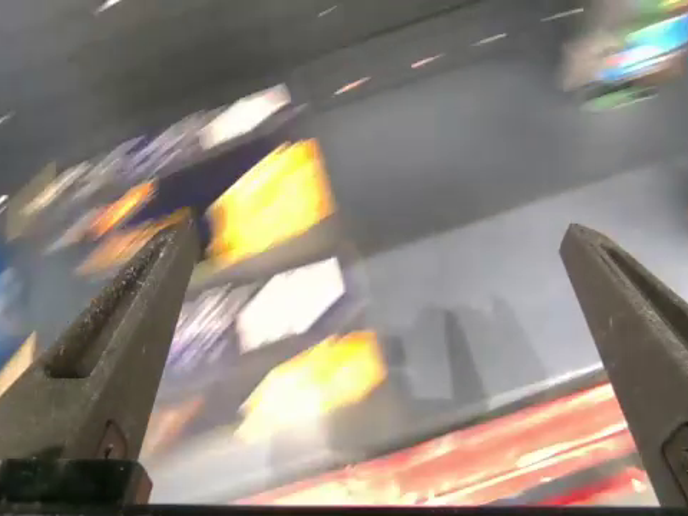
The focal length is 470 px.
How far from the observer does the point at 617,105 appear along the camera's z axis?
36.9 cm

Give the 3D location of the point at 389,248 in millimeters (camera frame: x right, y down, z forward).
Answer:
(32, -7, 335)

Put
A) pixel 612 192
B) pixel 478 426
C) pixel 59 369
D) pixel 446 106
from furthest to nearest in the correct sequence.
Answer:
pixel 446 106 → pixel 612 192 → pixel 478 426 → pixel 59 369

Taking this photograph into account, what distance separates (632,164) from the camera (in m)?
0.339

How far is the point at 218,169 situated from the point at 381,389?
0.187 meters

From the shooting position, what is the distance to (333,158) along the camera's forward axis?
38.1 cm

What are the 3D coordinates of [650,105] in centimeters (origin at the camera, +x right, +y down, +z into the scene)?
(23.8, -11.9, 36.2)

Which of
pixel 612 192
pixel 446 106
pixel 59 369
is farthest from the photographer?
pixel 446 106

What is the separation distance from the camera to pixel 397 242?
1.106ft

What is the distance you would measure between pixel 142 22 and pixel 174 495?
1.019 ft

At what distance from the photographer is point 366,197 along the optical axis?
36.1cm

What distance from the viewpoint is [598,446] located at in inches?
10.17

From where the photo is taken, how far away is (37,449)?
6.7 centimetres

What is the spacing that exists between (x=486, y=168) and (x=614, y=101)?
0.121m

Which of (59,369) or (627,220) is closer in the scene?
(59,369)

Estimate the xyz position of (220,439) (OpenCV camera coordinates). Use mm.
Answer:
(-76, 112, 284)

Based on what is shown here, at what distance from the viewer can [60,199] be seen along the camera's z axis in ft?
1.208

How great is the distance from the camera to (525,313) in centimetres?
29.5

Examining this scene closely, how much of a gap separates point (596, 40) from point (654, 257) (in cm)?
17.1

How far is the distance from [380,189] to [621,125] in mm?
192

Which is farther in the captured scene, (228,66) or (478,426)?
(228,66)

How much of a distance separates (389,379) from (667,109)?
11.73 inches

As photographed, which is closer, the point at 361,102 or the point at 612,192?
the point at 612,192
